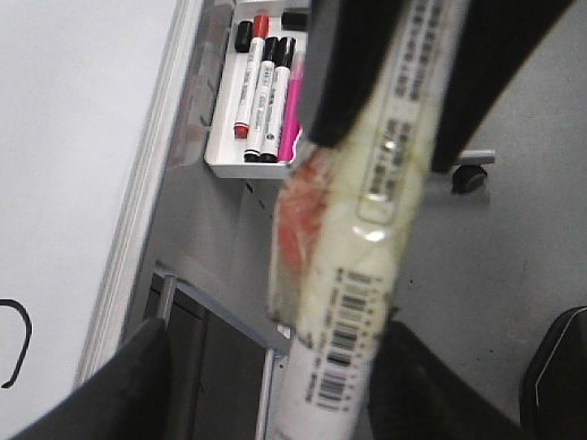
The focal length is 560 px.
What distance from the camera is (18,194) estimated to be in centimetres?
28.4

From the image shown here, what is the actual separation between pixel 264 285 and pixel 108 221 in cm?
33.4

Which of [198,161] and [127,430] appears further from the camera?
[198,161]

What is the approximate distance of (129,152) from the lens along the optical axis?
1.088ft

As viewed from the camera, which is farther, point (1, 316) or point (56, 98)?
point (56, 98)

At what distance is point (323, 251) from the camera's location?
0.094 meters

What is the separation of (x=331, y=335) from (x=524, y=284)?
3.485 ft

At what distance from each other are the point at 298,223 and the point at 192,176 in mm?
381

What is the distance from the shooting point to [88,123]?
31.8cm

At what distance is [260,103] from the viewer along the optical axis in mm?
518

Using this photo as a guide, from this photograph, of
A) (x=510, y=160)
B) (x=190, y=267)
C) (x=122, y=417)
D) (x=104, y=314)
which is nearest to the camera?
(x=122, y=417)

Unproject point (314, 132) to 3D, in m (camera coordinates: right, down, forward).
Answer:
(0.004, -0.015, 0.093)

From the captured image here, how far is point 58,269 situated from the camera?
289 millimetres

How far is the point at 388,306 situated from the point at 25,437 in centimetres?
5.7

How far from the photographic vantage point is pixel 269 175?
1.617 feet

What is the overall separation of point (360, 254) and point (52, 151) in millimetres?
256

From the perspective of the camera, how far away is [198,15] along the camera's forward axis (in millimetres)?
392

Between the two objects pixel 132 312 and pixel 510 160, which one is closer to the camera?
pixel 132 312

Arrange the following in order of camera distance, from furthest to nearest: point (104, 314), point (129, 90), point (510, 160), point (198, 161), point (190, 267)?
point (510, 160)
point (198, 161)
point (190, 267)
point (129, 90)
point (104, 314)

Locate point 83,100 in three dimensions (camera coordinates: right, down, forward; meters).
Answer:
(-0.122, -0.069, 0.319)

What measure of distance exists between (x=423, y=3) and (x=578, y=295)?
1078 millimetres

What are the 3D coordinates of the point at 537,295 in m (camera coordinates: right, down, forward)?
(0.444, 0.137, 1.050)

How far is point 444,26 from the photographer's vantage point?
0.088 meters
